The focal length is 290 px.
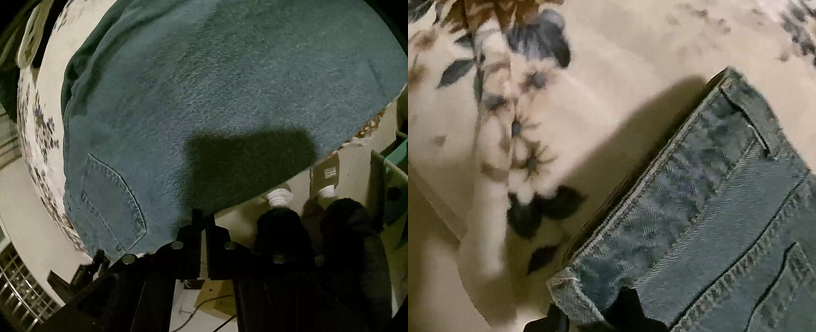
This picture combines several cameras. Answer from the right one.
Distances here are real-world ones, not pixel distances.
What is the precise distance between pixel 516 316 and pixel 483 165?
11.7 cm

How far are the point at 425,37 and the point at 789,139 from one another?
34.4 cm

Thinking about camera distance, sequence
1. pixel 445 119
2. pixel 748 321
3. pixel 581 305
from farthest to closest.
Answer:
pixel 445 119 → pixel 748 321 → pixel 581 305

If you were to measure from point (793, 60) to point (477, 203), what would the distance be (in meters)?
0.29

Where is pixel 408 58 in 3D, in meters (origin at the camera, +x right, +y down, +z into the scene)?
(-0.197, -0.120, 0.215)

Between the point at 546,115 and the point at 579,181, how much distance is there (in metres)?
0.06

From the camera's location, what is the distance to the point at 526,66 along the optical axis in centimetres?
22.3

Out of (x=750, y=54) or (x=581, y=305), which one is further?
(x=750, y=54)

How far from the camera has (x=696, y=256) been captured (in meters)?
0.15

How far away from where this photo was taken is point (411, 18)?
0.22 metres

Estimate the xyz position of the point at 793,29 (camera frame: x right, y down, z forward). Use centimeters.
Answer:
(18.6, -15.1, 22.5)

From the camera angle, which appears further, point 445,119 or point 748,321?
point 445,119

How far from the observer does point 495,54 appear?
0.696ft

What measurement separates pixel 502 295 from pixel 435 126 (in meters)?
0.15

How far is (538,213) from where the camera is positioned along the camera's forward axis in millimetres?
206

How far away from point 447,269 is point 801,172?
2.449 feet

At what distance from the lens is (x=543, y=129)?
0.729 ft

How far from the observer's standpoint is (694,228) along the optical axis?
0.519 ft

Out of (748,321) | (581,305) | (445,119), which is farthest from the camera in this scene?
(445,119)

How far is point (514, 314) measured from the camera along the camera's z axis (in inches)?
7.18

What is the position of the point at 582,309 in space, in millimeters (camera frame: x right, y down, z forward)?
(-12, 59, 105)

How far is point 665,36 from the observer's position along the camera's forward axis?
19.6cm

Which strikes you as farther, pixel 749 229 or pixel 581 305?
pixel 749 229
